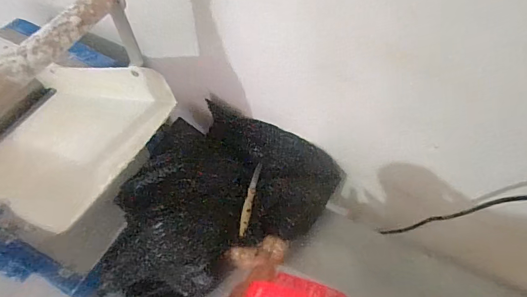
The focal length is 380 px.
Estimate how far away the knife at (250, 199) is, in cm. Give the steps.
Opposite edges: (258, 163), (241, 237)
Physical size across the line of sight ≈ 14.9 cm
Apparent size = √((258 - 241)² + (237 - 163)²) = 76 px
Distance = focal length × physical size / apparent size = 380 × 14.9 / 76 = 74.5 cm
